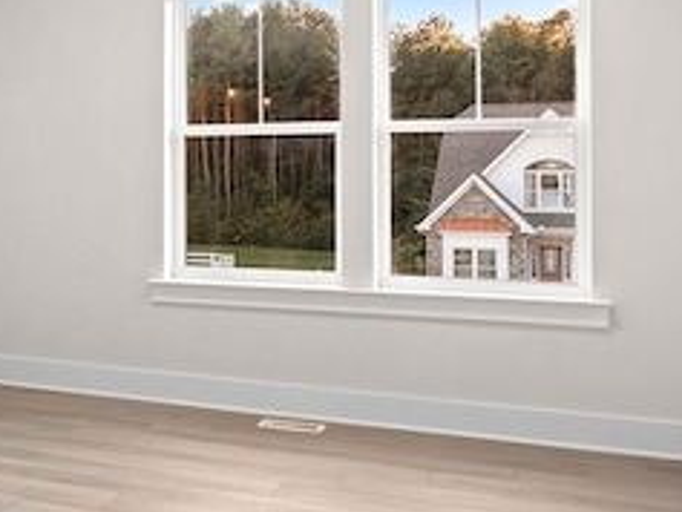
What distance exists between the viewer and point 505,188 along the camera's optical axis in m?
4.46

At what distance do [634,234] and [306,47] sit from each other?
1763mm

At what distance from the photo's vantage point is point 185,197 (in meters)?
4.88

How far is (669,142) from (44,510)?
2.95 meters

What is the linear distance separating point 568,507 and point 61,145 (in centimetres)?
312

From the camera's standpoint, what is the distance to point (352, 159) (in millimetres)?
4547

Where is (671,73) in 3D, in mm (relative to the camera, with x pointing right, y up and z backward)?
(1326, 749, -4171)

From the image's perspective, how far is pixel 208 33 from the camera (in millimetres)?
4834

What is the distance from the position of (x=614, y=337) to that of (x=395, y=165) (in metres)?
1.25

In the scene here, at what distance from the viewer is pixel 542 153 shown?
441 centimetres

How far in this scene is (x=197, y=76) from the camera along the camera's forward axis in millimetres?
4859

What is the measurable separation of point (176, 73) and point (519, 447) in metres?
2.52

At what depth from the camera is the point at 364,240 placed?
4537 millimetres

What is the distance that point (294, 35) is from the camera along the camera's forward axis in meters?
4.71

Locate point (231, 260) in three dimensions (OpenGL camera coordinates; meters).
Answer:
(-0.59, -0.02, -4.84)

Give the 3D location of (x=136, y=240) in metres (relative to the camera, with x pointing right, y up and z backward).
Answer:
(-1.10, 0.09, -4.79)

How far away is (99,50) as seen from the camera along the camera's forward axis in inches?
189

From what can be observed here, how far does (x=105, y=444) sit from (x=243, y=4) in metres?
2.37

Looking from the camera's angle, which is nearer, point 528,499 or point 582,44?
point 528,499

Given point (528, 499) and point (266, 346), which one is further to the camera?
point (266, 346)
